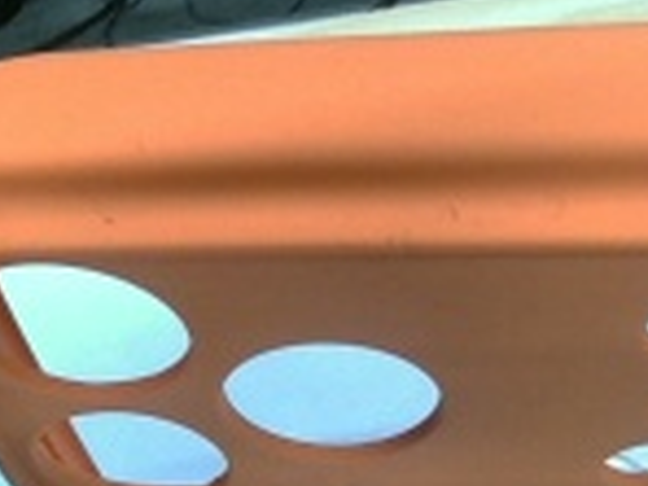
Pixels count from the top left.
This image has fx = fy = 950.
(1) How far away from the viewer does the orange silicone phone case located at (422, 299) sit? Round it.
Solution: About 0.06m.
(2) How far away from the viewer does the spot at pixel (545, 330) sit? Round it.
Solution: About 0.06m.
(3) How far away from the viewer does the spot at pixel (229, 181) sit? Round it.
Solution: About 0.06m.
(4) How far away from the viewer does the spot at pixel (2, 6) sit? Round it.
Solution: About 1.30m.
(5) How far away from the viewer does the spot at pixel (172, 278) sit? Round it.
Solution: About 0.06m.
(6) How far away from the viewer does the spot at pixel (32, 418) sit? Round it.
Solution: About 0.08m.
